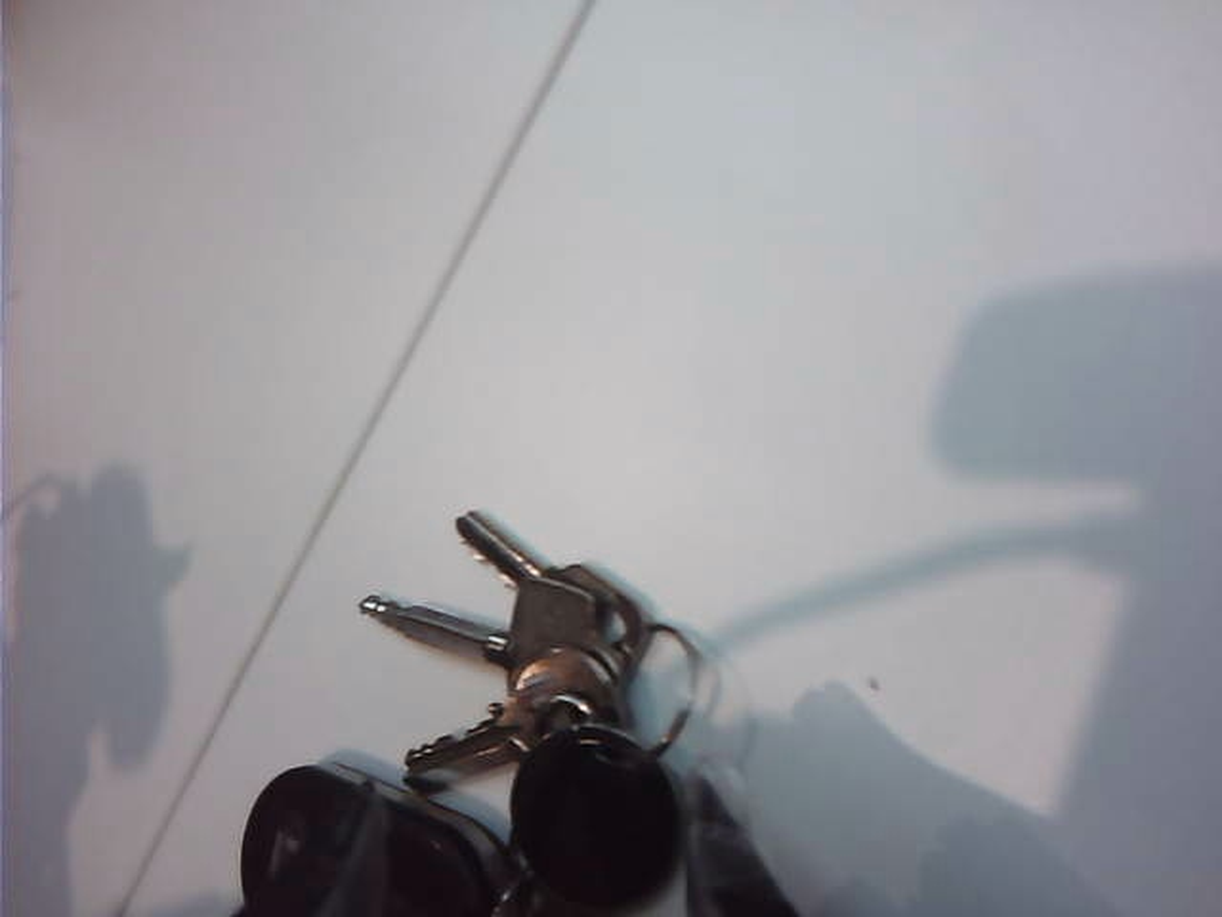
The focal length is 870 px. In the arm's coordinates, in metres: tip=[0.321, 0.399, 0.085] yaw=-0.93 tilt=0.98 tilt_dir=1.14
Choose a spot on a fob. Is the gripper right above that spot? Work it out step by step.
Fob: at (365, 849)
Going straight down, the gripper lands at: (733, 771)
Offset right in the picture ≈ -0.009 m
Offset up in the picture ≈ -0.005 m
Picture right, in the arm's axes = (cos(yaw), sin(yaw)) = (cos(-0.93), sin(-0.93)) = (0.598, -0.802)
Picture up, in the arm's axes = (-sin(yaw), cos(yaw)) = (0.802, 0.598)
Move = offset right * picture right + offset up * picture up = -0.009 * (0.598, -0.802) + (-0.005) * (0.802, 0.598) = (-0.009, 0.004) m
Target = tip + move = (0.321, 0.399) + (-0.009, 0.004) = (0.312, 0.403) m
Length of the move = sqrt((-0.009)^2 + 0.004^2) = 0.010 m
Lined up (within 0.02 m)? 0.010 < 0.02, so yes
